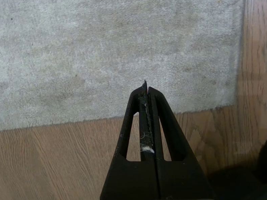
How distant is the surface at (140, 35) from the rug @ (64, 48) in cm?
15.7 centimetres
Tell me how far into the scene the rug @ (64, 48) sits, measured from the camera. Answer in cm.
44.1 centimetres
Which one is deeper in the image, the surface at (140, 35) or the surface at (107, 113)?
the surface at (107, 113)
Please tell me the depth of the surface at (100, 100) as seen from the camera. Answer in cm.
48.4 centimetres
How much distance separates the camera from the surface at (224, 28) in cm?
42.2 centimetres
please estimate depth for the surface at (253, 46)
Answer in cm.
44.8 centimetres
